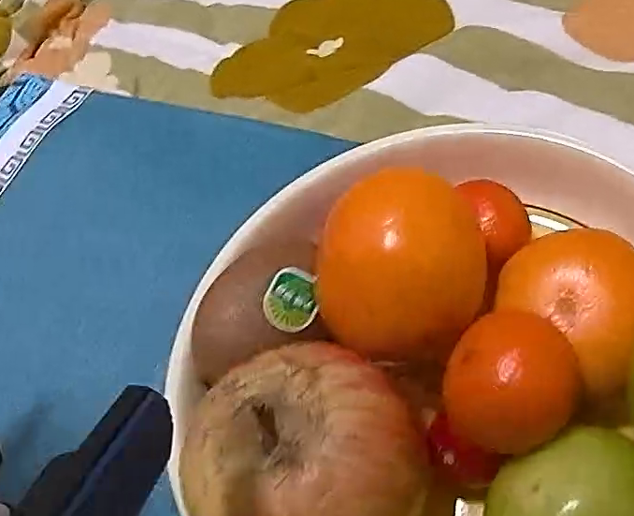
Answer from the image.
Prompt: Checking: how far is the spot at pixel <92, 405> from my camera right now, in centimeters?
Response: 24.9 centimeters, roughly.

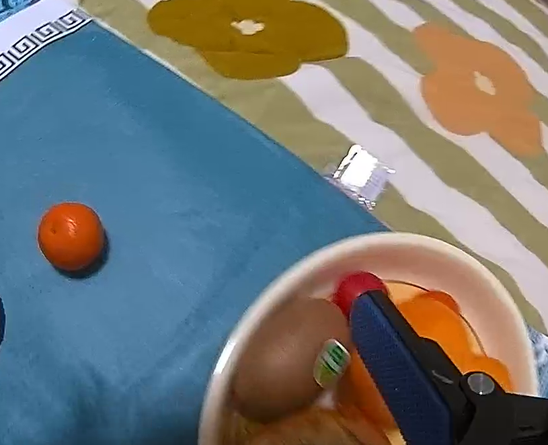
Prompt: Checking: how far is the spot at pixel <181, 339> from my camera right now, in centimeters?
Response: 21.0 centimeters, roughly.

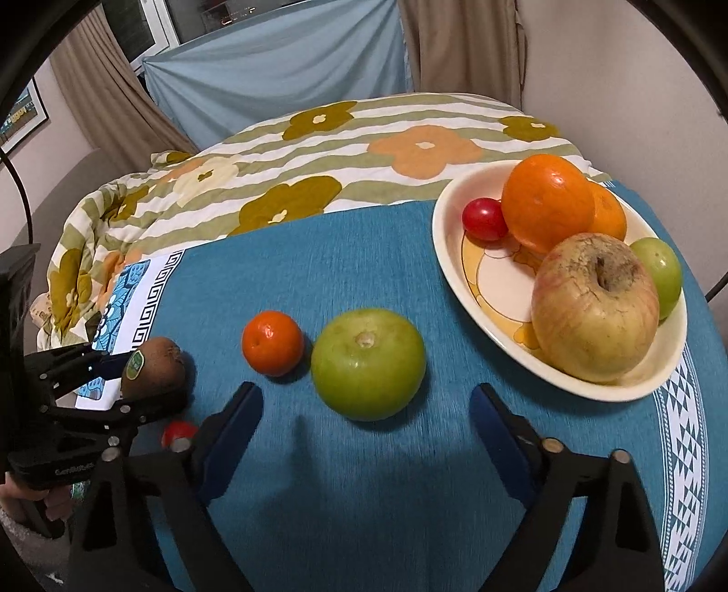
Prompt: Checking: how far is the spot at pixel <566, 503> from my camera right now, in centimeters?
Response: 4.2 centimeters, roughly.

